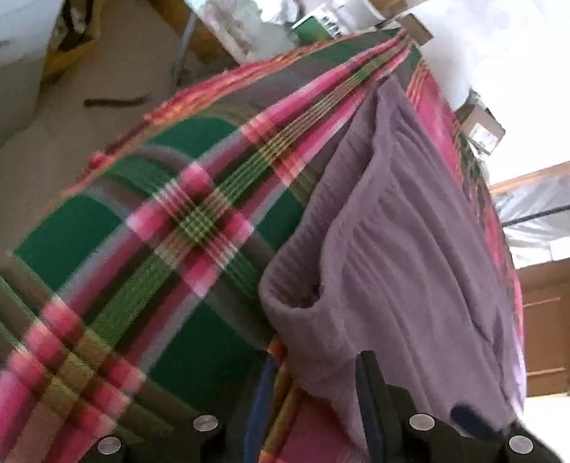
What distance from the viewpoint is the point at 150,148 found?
0.132 metres

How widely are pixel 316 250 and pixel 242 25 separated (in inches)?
15.22

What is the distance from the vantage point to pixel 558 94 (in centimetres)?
99.0

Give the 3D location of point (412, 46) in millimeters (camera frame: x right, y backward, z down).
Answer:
(223, -508, -355)

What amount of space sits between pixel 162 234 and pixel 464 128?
4.660ft

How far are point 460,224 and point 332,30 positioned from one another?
0.381 m

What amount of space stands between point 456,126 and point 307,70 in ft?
1.614

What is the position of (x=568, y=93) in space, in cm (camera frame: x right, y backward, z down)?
(122.3, -95.8, -68.5)

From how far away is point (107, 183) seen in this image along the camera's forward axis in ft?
0.369

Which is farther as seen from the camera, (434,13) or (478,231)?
(434,13)

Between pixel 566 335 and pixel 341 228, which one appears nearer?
pixel 341 228

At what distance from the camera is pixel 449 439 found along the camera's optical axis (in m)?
0.060

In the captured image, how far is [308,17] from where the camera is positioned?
465 millimetres

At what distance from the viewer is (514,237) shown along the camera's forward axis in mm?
1807

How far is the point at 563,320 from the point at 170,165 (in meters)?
2.038

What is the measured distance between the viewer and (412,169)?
0.268 m

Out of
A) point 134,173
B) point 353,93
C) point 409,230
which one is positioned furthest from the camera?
point 353,93

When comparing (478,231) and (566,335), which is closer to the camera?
(478,231)

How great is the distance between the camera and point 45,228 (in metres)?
0.093

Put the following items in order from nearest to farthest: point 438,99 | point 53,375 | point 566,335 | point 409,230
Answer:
point 53,375, point 409,230, point 438,99, point 566,335

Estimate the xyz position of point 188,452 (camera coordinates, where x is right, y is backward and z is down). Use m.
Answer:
(-0.024, -0.062, 0.051)

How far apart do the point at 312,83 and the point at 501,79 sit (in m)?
1.414

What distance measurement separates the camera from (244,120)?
16.1 cm
